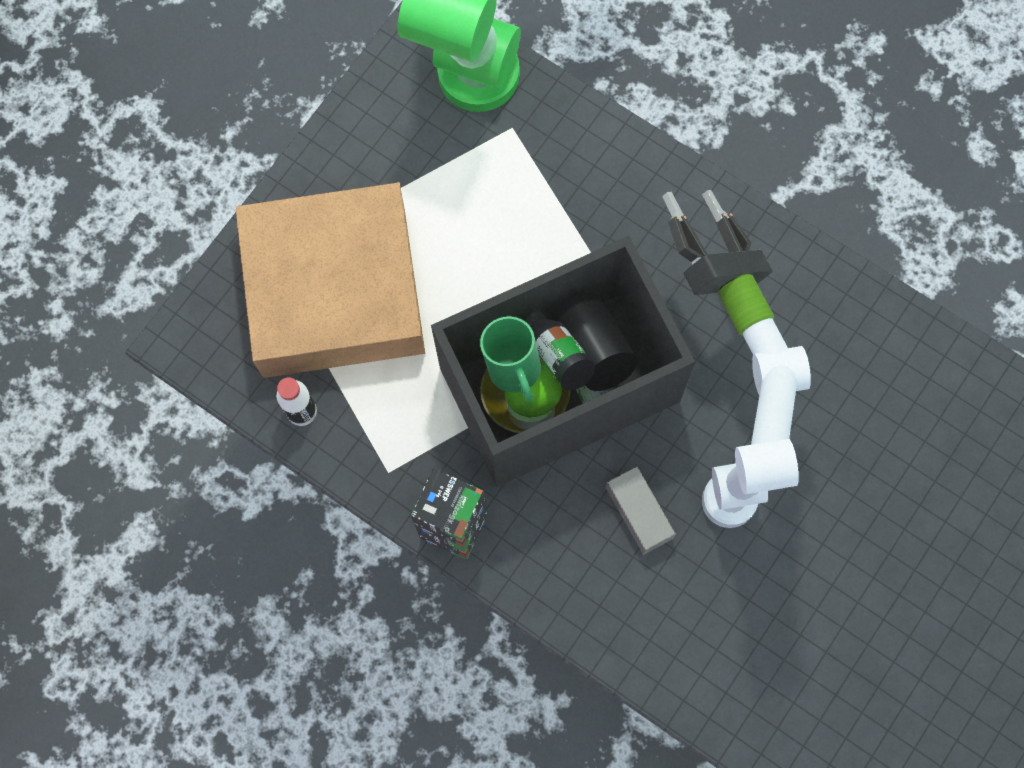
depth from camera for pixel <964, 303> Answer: 10.7 feet.
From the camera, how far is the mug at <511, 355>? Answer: 7.1 feet.
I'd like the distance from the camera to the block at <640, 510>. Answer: 7.3 feet.
